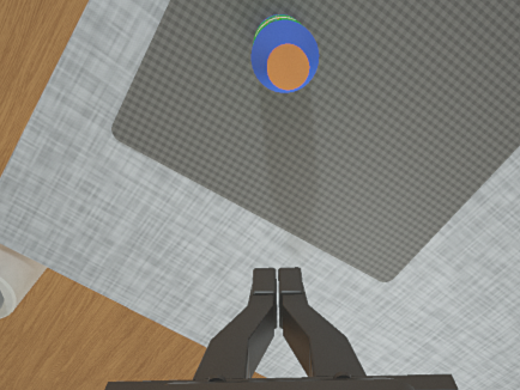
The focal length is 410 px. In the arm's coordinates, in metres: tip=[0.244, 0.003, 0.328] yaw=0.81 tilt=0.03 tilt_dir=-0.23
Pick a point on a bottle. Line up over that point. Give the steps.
Bottle: pixel (284, 58)
Spot straight below the gripper: (269, 102)
Offset right in the picture ≈ 0.012 m
Offset up in the picture ≈ 0.069 m
Picture right, in the arm's axes = (cos(yaw), sin(yaw)) = (cos(0.81), sin(0.81)) = (0.689, 0.724)
Picture up, in the arm's axes = (-sin(yaw), cos(yaw)) = (-0.724, 0.689)
Move = offset right · picture right + offset up · picture up = 0.012 · (0.689, 0.724) + 0.069 · (-0.724, 0.689) = (-0.042, 0.056) m
Target = tip + move = (0.244, 0.003) + (-0.042, 0.056) = (0.202, 0.059) m
Distance to move = √((-0.042)² + 0.056²) = 0.070 m
Lined up before the move (within 0.02 m)? 0.070 ≥ 0.02, so no
